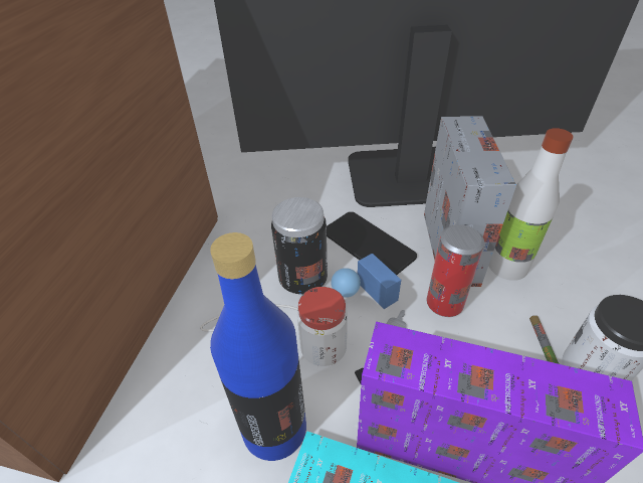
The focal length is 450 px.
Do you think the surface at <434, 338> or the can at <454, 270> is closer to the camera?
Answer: The surface at <434, 338>.
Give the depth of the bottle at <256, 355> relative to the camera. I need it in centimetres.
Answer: 36.3 centimetres.
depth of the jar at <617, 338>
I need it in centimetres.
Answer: 47.7 centimetres.
